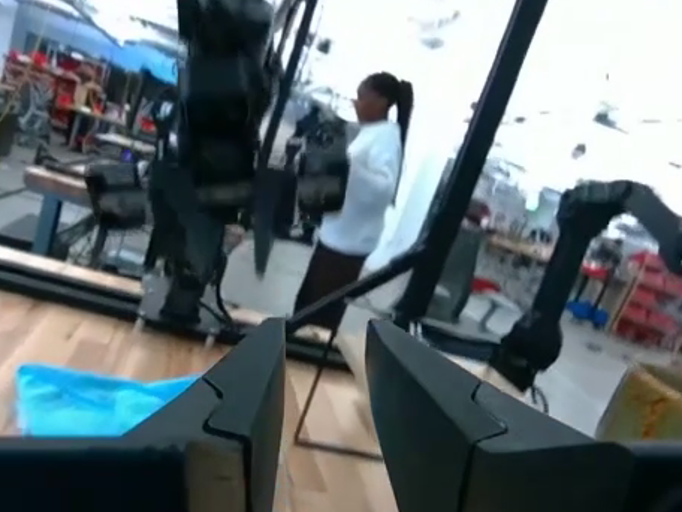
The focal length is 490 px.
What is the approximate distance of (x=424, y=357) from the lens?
0.084 m

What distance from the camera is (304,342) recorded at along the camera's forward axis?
836 mm

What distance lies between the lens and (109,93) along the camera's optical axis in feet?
15.643

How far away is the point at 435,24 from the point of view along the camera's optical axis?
435.7 cm

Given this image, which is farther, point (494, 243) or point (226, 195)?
point (494, 243)

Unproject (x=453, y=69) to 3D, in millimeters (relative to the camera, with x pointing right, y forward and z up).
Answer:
(985, 4414, 1650)

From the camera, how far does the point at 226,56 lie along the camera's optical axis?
1.039 feet

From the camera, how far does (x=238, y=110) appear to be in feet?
1.057

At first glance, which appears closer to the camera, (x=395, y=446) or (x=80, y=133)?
(x=395, y=446)

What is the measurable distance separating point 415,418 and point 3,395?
52.4 centimetres

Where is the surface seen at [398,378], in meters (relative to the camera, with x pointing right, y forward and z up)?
(0.009, 0.081, -0.020)

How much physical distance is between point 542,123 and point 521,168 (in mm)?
415

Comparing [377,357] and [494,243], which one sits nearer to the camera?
[377,357]

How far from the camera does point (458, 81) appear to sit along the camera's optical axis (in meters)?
4.400

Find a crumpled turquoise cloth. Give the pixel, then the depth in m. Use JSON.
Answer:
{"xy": [99, 397], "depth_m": 0.483}

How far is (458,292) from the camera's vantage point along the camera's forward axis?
3177 millimetres

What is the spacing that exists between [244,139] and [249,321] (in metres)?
0.547

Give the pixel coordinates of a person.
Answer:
(359,187)

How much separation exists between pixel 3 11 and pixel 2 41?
0.290m
